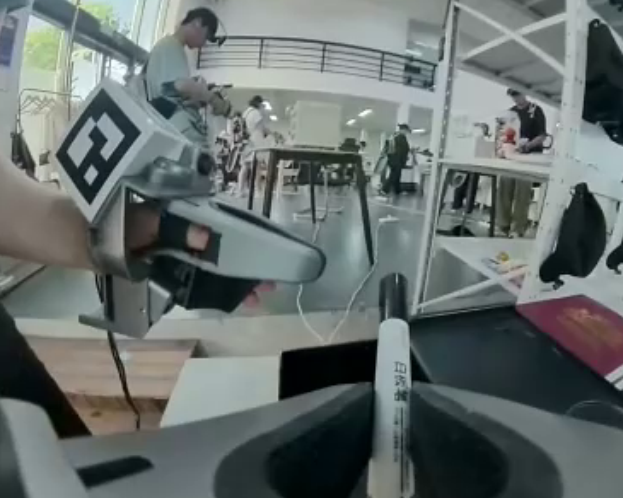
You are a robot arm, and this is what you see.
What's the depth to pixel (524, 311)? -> 25.5 cm
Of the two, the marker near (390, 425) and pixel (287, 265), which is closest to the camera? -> the marker near (390, 425)
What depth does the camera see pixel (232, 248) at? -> 16.1 cm
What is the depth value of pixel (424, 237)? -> 103.2 cm
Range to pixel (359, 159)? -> 142.3 cm
